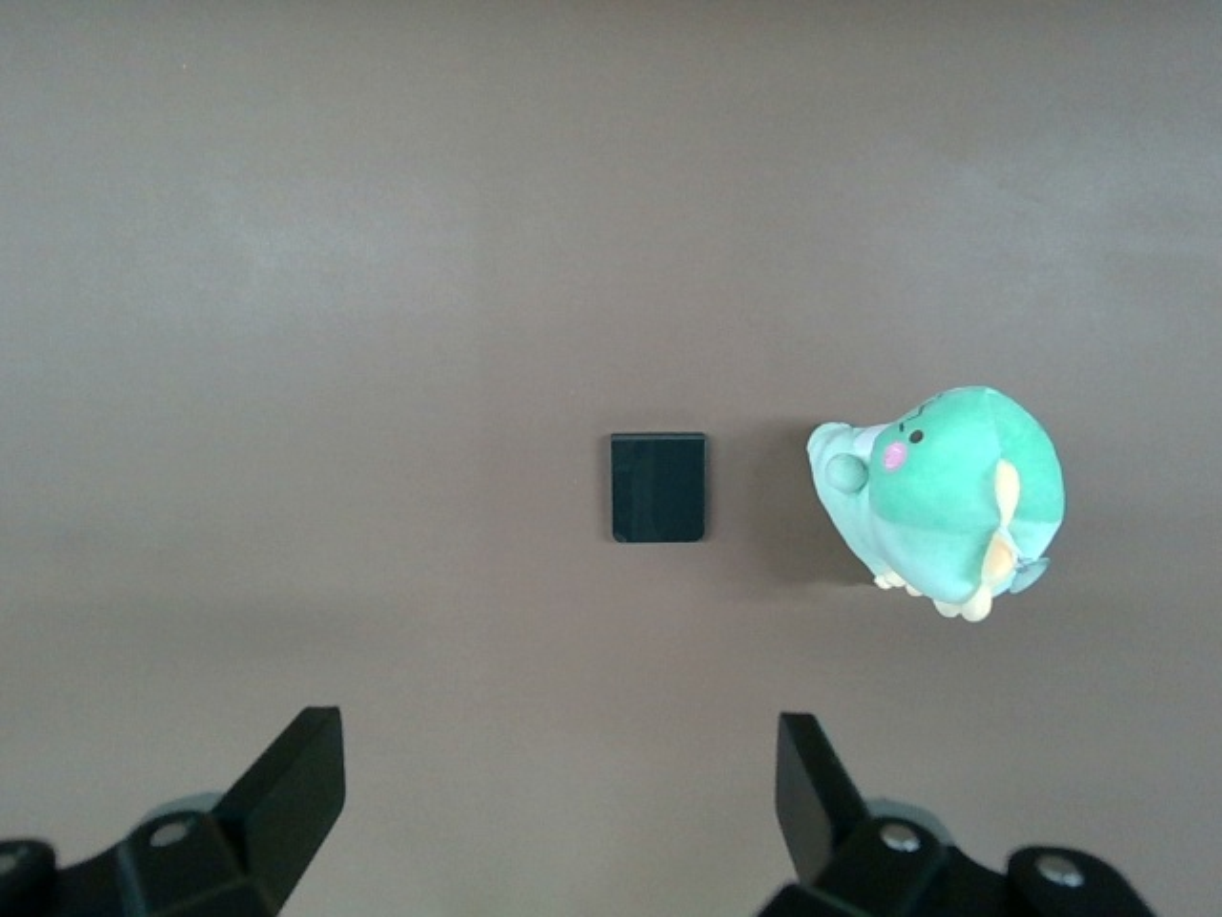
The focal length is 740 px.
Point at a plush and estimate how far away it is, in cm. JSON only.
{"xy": [944, 497], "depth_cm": 40.1}
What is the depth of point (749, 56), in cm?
52.9
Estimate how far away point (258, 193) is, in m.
0.552
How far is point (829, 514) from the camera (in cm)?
57.7
